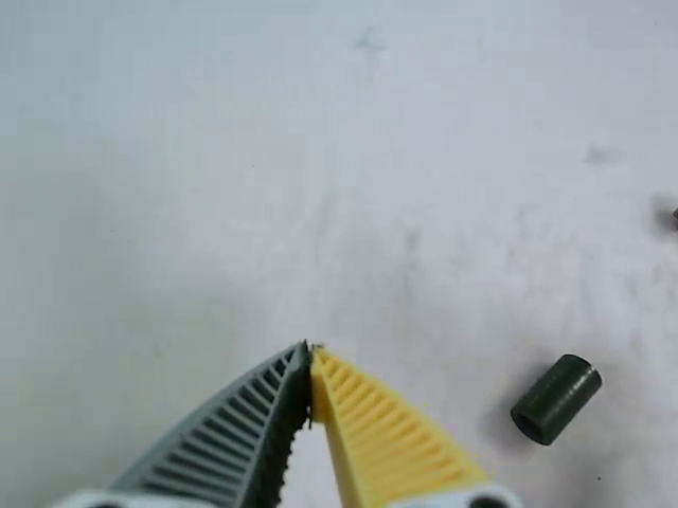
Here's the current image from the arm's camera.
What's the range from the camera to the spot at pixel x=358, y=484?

about 3.3 inches

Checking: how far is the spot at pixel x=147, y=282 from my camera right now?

about 7.8 inches

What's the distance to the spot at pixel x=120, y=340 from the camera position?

about 7.3 inches

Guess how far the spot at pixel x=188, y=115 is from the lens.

about 9.2 inches

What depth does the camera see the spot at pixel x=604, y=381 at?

about 7.4 inches

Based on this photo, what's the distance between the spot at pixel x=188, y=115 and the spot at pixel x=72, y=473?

about 6.3 inches

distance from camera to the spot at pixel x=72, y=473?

about 6.5 inches

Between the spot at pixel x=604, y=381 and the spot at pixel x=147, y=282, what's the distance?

about 7.4 inches

